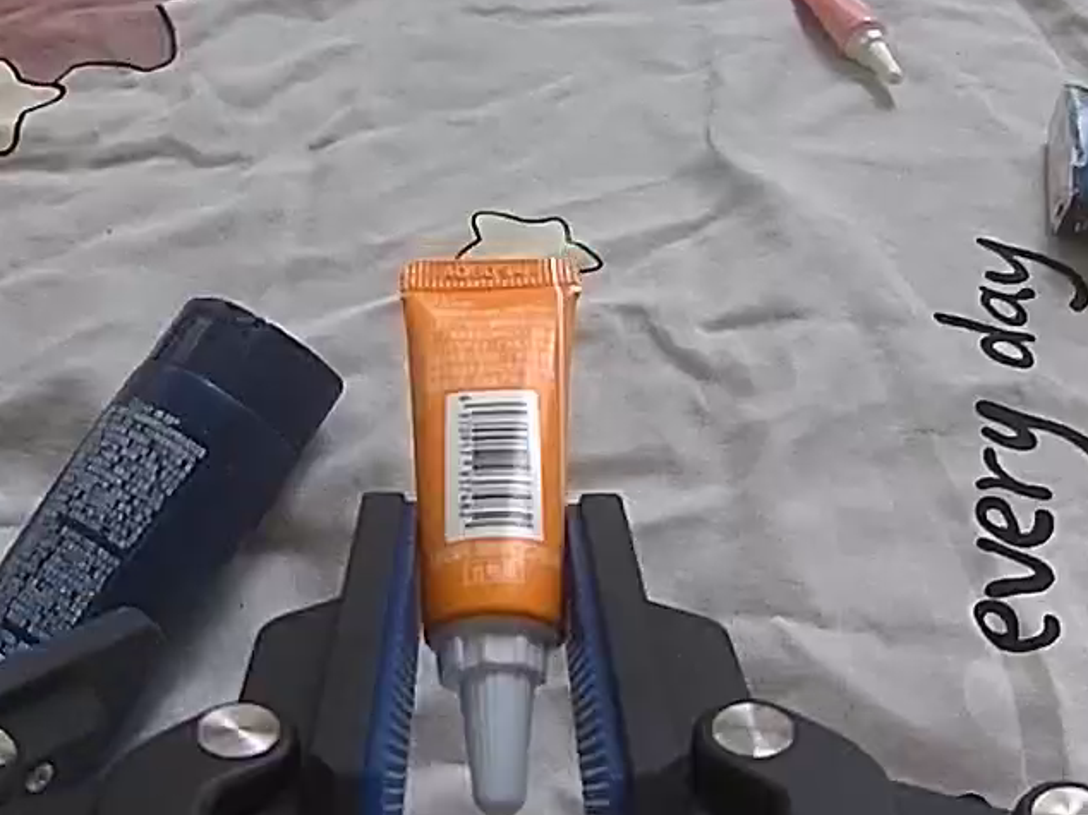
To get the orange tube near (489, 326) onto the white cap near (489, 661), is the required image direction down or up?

down

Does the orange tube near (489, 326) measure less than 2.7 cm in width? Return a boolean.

true

